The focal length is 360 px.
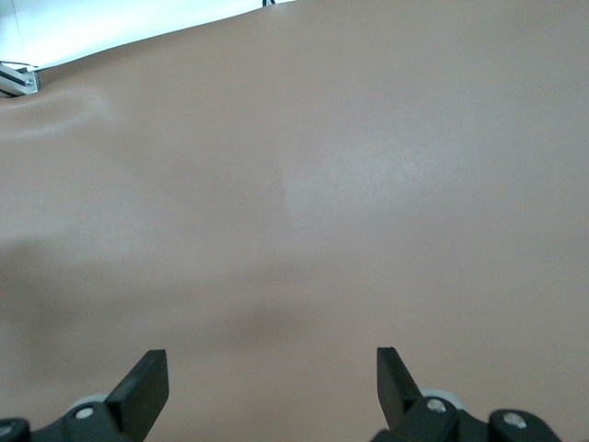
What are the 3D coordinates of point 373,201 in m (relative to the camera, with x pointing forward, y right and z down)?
(0.618, 0.132, -0.037)

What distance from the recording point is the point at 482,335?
2.006 ft

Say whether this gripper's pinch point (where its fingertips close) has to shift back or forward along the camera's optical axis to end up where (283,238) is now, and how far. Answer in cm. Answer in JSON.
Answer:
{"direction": "forward", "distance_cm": 46.7}

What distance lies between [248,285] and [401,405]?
1.771 feet

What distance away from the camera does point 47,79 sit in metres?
0.65

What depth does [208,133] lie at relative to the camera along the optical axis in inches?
24.99

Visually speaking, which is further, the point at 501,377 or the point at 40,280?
the point at 40,280

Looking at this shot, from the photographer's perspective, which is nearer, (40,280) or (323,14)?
(323,14)

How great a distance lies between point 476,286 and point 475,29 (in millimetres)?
437

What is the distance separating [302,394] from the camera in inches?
25.08

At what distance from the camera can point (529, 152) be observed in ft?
1.96

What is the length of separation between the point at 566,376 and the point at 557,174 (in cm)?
34.4

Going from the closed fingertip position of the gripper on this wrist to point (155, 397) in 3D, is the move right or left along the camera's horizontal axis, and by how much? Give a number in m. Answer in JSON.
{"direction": "left", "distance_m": 0.044}

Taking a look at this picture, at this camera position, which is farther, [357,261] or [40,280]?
[40,280]

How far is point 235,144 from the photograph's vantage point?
24.87 inches

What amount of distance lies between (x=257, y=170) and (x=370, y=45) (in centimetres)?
29.1

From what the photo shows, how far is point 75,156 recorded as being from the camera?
2.144ft

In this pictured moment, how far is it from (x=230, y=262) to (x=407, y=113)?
0.40 metres

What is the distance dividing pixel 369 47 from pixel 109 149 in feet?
1.64

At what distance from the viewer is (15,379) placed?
2.209 feet

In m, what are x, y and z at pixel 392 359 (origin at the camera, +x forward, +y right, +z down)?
(0.133, 0.036, 0.051)

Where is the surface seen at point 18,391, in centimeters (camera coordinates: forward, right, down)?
(67.3, -52.9, 32.2)

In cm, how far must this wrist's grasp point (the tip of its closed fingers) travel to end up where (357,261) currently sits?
47.4

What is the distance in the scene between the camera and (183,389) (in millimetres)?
651

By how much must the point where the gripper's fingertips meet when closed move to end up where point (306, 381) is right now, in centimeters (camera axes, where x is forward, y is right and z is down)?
(47.2, 2.9, 22.5)
